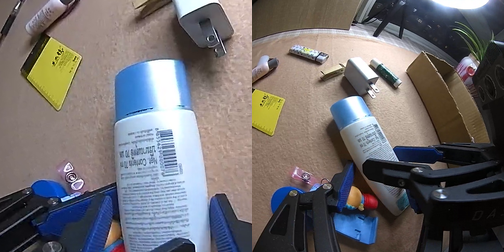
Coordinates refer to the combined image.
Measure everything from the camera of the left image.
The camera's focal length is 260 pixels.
Nearer to camera: the small tube at (50, 8), or the wooden clothespin at (152, 1)? wooden clothespin
